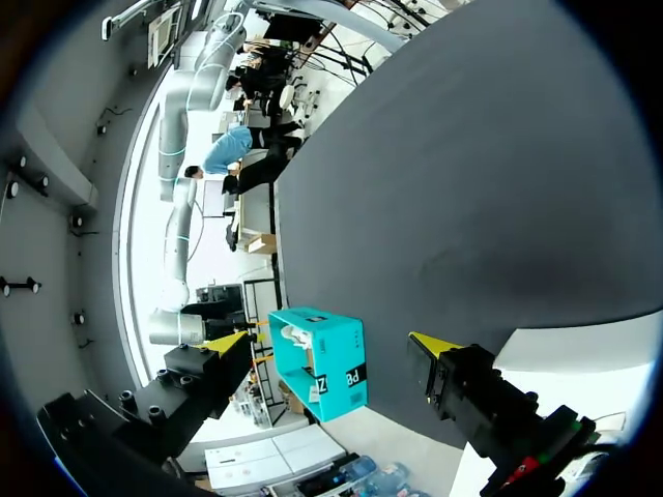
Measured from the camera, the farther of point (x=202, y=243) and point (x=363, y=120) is point (x=202, y=243).
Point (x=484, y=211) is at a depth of 285 mm.
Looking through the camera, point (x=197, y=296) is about 2428 mm away.
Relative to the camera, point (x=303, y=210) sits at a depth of 869 mm.
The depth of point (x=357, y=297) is 587 mm.
